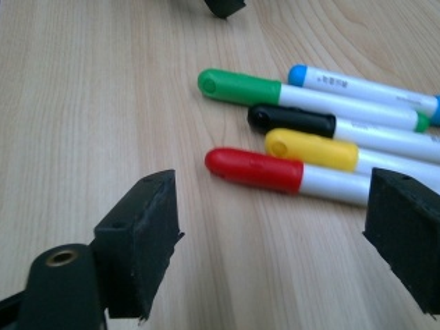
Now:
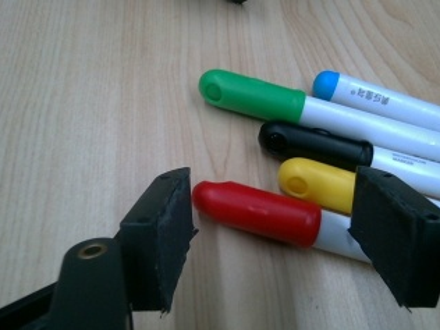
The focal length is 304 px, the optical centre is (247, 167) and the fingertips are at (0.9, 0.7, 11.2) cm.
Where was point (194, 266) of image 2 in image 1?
[206, 222]
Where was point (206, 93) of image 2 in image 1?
[204, 88]
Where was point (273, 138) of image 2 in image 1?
[258, 117]
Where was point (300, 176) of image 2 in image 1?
[281, 141]
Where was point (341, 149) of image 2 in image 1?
[311, 121]
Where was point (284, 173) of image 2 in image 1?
[269, 141]
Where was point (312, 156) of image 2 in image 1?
[289, 126]
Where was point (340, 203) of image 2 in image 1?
[314, 159]
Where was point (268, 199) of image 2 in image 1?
[258, 159]
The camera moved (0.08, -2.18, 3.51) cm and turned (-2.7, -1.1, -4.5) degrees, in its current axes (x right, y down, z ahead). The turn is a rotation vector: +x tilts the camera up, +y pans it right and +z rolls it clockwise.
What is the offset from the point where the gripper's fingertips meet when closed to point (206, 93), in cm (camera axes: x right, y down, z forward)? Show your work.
In image 1: (204, 88)
Lens distortion: small
Without the rotation = (204, 88) rotated by (2.7, 1.1, 4.5) degrees = (216, 70)
Shift in y = 70 - 93 = -23 px
Pixels from centre = 70 - 167 = -97 px
Depth = (focal length * move down - pixels from centre * move ahead) / shift = (304 * (-2.18) - (-97) * 3.51) / (-23) = (-662.72 - (-340.47)) / (-23) = -322.25 / (-23) = 14.0 cm
Right of the camera = (x - centre x) * depth / focal length = (206 - 247) * 14.0 / 304 = -1.9 cm
Down from the camera = (y - centre y) * depth / focal length = (93 - 167) * 14.0 / 304 = -3.4 cm
From the fingertips = (right, down, depth) - fingertips = (-1.9, -3.4, 14.0) - (0.9, 0.7, 11.2) = (-2.8, -4.1, 2.8) cm
Would closing now pinch that exact spot? no
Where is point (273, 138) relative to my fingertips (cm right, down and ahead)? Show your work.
In image 1: (258, 117)
Lens distortion: small
Without the rotation = (258, 117) rotated by (2.7, 1.1, 4.5) degrees = (268, 103)
Shift in y = 103 - 138 = -35 px
Pixels from centre = 103 - 167 = -64 px
Depth = (focal length * move down - pixels from centre * move ahead) / shift = (304 * (-2.18) - (-64) * 3.51) / (-35) = (-662.72 - (-224.64)) / (-35) = -438.08 / (-35) = 12.5 cm
Right of the camera = (x - centre x) * depth / focal length = (273 - 247) * 12.5 / 304 = 1.1 cm
Down from the camera = (y - centre y) * depth / focal length = (138 - 167) * 12.5 / 304 = -1.2 cm
From the fingertips = (right, down, depth) - fingertips = (1.1, -1.2, 12.5) - (0.9, 0.7, 11.2) = (0.2, -1.9, 1.3) cm
Would closing now pinch that exact spot? no
